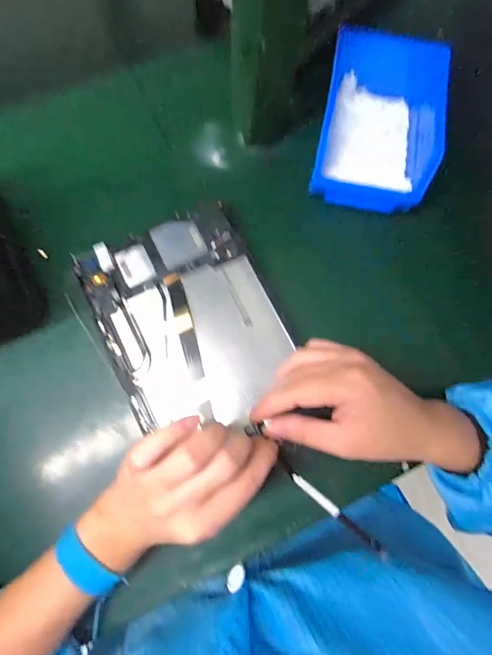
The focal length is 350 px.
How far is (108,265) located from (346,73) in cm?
31.1

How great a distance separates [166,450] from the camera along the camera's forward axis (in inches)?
7.59

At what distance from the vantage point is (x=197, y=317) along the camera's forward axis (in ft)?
1.008

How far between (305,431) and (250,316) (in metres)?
0.114

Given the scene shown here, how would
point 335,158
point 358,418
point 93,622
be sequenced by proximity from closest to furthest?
point 358,418
point 93,622
point 335,158

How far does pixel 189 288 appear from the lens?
31.3 centimetres

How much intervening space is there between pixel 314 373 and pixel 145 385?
14.5 cm

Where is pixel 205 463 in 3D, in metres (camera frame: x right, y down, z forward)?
(-0.023, 0.076, 0.195)

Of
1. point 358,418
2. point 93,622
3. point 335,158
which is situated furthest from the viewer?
point 335,158

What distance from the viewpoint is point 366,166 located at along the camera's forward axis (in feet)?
1.180

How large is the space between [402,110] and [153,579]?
50.8cm

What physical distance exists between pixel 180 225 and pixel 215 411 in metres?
0.172

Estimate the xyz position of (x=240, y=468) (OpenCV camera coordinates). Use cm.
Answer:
(-0.4, 8.6, 21.2)

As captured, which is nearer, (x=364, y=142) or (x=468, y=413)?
(x=468, y=413)

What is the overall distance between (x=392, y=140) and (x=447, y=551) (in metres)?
0.422

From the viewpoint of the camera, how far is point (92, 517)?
0.243 m

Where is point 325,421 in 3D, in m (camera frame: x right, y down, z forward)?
(0.053, 0.064, 0.237)

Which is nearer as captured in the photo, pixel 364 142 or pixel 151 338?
pixel 151 338

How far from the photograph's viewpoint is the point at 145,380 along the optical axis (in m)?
0.296

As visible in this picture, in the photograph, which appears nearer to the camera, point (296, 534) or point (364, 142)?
point (296, 534)

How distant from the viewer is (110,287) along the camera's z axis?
0.309 metres

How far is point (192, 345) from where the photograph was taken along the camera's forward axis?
0.304m

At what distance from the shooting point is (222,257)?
32.1 centimetres
